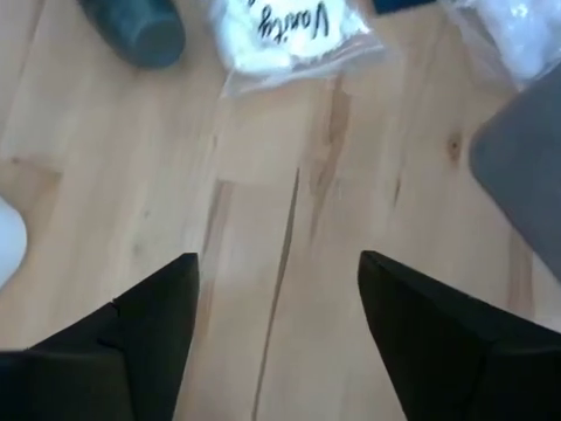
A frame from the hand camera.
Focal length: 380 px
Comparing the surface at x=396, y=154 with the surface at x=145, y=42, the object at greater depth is the surface at x=396, y=154.
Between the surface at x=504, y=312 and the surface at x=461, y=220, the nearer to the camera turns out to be the surface at x=504, y=312.
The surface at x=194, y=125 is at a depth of 218 mm.
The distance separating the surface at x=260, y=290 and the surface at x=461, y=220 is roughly 117 mm.
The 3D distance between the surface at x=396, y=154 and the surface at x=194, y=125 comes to 117 mm.
